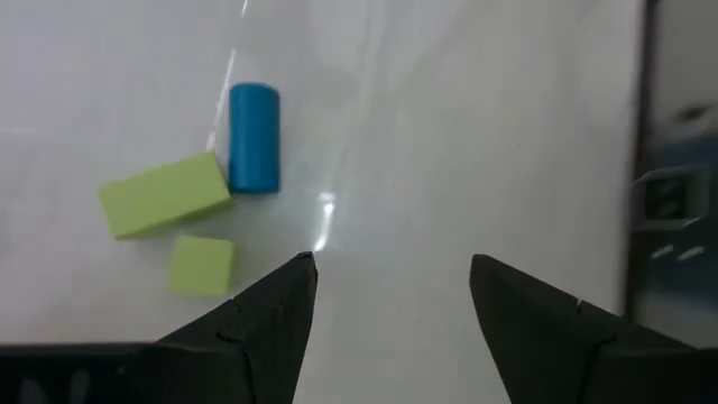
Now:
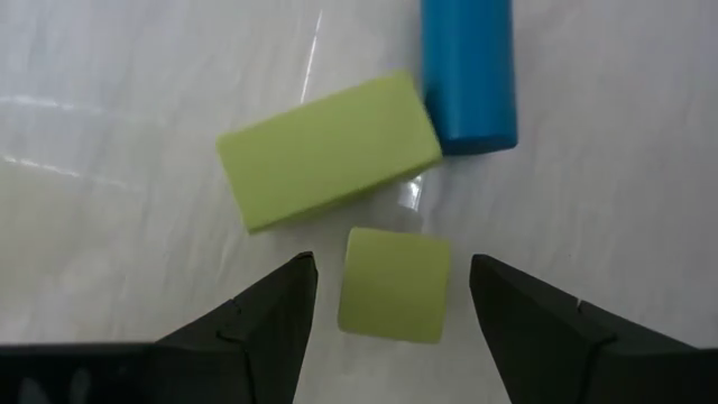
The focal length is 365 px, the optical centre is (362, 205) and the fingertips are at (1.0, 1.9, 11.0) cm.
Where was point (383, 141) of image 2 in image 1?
[197, 190]
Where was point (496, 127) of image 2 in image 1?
[265, 181]
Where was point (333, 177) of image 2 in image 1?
[167, 209]
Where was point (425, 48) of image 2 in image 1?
[230, 136]
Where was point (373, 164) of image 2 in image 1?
[191, 202]
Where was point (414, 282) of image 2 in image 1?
[213, 263]
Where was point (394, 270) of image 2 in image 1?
[202, 257]
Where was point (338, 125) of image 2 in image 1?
[170, 181]
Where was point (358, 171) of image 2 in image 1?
[182, 205]
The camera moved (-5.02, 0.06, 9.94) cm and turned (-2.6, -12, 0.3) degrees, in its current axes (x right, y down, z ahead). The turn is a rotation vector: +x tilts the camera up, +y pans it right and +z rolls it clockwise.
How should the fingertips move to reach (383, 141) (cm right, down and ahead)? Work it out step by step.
Match in image 1: (197, 190)
Lens distortion: small
Without the rotation = (197, 190) rotated by (2.6, 12, -0.3) degrees = (282, 176)
Shift in x = 282 − 383 = -101 px
Pixels from centre = 282 − 362 = -80 px
Depth = (focal length × move right − pixels from centre × move ahead) ÷ shift = (365 × (-5.02) − (-80) × 9.94) ÷ (-101) = (-1832.3 − (-795.2)) ÷ (-101) = -1037.1 ÷ (-101) = 10.3 cm
Right of the camera = (x − centre x) × depth ÷ focal length = (383 − 362) × 10.3 ÷ 365 = 0.6 cm
Down from the camera = (y − centre y) × depth ÷ focal length = (141 − 205) × 10.3 ÷ 365 = -1.8 cm
From the fingertips = (right, down, depth) − fingertips = (0.6, -1.8, 10.3) − (1.0, 1.9, 11.0) = (-0.4, -3.7, -0.7) cm
If I closed now, would that point be between the fingertips? no
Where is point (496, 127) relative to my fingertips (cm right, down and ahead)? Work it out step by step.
Match in image 1: (265, 181)
Lens distortion: small
Without the rotation = (265, 181) rotated by (2.6, 12, -0.3) degrees = (343, 166)
Shift in x = 343 − 496 = -153 px
Pixels from centre = 343 − 362 = -19 px
Depth = (focal length × move right − pixels from centre × move ahead) ÷ shift = (365 × (-5.02) − (-19) × 9.94) ÷ (-153) = (-1832.3 − (-188.86)) ÷ (-153) = -1643.44 ÷ (-153) = 10.7 cm
Right of the camera = (x − centre x) × depth ÷ focal length = (496 − 362) × 10.7 ÷ 365 = 3.9 cm
Down from the camera = (y − centre y) × depth ÷ focal length = (127 − 205) × 10.7 ÷ 365 = -2.3 cm
From the fingertips = (right, down, depth) − fingertips = (3.9, -2.3, 10.7) − (1.0, 1.9, 11.0) = (2.9, -4.2, -0.3) cm
If I closed now, would that point be between the fingertips? no
